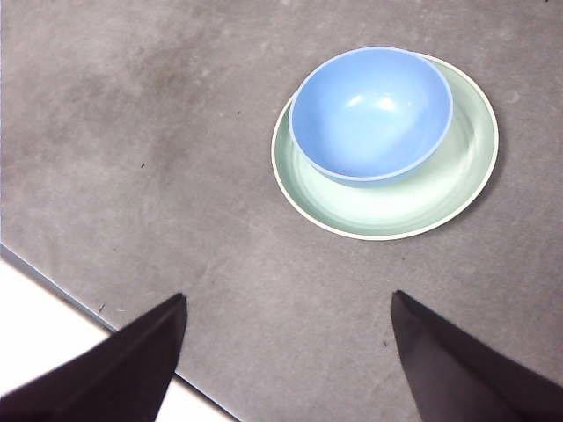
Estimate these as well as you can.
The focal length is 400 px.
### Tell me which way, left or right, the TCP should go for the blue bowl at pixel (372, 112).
right

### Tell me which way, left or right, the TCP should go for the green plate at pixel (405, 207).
right

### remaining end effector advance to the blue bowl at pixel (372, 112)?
31 centimetres

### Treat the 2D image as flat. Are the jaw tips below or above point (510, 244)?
below

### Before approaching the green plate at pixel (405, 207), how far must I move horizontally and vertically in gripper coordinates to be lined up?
right 11 centimetres, down 5 centimetres

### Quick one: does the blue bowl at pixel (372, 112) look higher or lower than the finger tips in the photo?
higher

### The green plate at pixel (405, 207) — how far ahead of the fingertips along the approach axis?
23 centimetres

